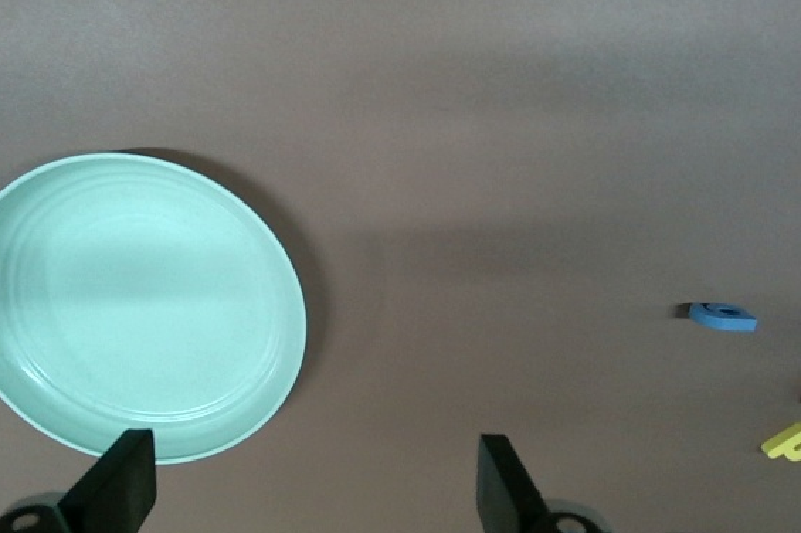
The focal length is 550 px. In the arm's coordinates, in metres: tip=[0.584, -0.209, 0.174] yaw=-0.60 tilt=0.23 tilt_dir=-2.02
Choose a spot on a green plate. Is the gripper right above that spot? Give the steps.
Green plate: pixel (133, 302)
Where the gripper would land: (323, 261)
Gap right in the picture ≈ -0.117 m
Gap up in the picture ≈ -0.022 m
Picture right, in the arm's axes = (cos(yaw), sin(yaw)) = (cos(-0.60), sin(-0.60)) = (0.825, -0.565)
Picture up, in the arm's axes = (-sin(yaw), cos(yaw)) = (0.565, 0.825)
Move = gap right * picture right + gap up * picture up = -0.117 * (0.825, -0.565) + (-0.022) * (0.565, 0.825) = (-0.109, 0.048) m
Target = tip + move = (0.584, -0.209) + (-0.109, 0.048) = (0.475, -0.161) m
Length of the move = sqrt((-0.109)^2 + 0.048^2) = 0.119 m
Lined up (within 0.02 m)? 0.119 >= 0.02, so no
